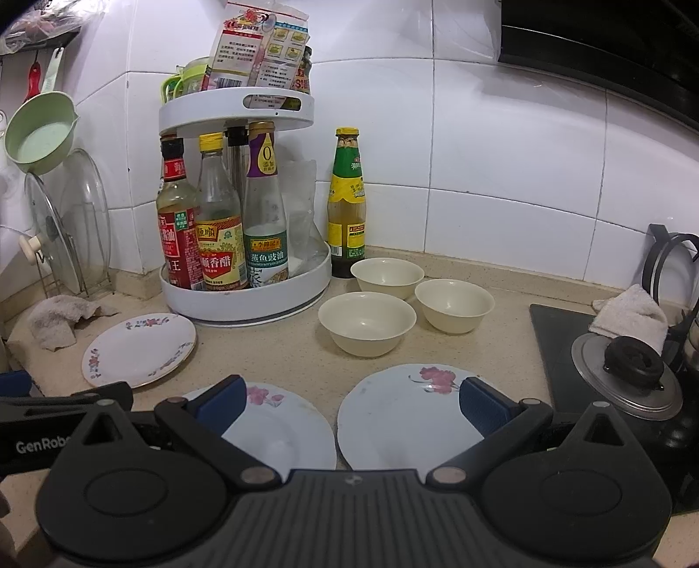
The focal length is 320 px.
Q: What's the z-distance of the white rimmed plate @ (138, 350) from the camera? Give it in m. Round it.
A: 0.37 m
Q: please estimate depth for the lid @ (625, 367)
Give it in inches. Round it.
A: 12 in
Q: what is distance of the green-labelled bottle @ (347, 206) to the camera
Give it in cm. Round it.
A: 54 cm
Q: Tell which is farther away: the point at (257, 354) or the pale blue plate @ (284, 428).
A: the point at (257, 354)
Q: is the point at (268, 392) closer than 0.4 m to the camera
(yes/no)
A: yes
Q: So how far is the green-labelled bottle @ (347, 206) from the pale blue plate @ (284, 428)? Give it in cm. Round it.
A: 39 cm
